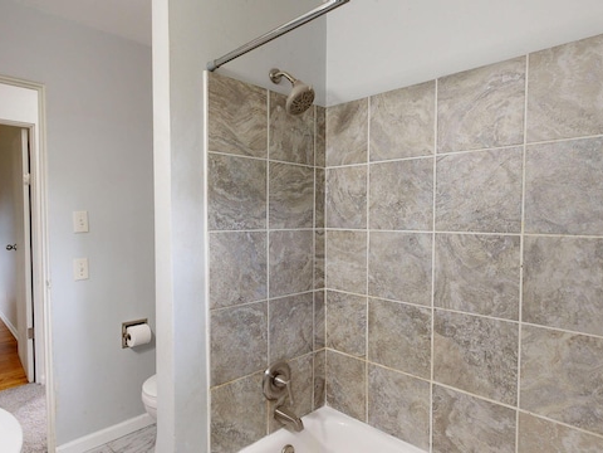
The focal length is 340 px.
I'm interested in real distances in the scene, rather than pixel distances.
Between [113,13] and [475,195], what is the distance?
76.3 inches

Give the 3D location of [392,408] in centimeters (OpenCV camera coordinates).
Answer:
(35, 70, 133)

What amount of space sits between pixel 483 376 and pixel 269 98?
1.21 meters

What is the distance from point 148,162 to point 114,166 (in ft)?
0.70

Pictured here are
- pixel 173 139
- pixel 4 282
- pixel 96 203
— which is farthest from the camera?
pixel 4 282

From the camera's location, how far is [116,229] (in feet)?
6.43

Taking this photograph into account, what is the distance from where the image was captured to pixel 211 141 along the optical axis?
1.10 meters

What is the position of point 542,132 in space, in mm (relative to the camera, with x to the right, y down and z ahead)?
(687, -269, 1022)

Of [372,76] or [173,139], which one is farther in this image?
[372,76]

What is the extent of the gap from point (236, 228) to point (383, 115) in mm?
720

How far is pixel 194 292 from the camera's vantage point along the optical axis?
3.54 feet

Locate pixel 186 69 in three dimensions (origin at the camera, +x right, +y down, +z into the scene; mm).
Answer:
(-370, -498, 1046)

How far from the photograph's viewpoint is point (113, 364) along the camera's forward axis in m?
1.97

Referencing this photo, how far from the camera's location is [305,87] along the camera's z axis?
1.17m

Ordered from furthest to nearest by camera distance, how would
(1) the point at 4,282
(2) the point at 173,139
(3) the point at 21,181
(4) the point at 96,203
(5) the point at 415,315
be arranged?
1. (1) the point at 4,282
2. (3) the point at 21,181
3. (4) the point at 96,203
4. (5) the point at 415,315
5. (2) the point at 173,139

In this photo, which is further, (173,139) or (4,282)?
(4,282)

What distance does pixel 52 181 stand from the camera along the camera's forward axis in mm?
1701

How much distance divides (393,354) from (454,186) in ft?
2.17

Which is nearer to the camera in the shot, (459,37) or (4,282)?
(459,37)

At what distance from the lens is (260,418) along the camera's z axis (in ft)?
4.12

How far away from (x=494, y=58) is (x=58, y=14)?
2.07m

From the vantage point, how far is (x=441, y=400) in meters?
1.21

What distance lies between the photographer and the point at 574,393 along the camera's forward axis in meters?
0.99
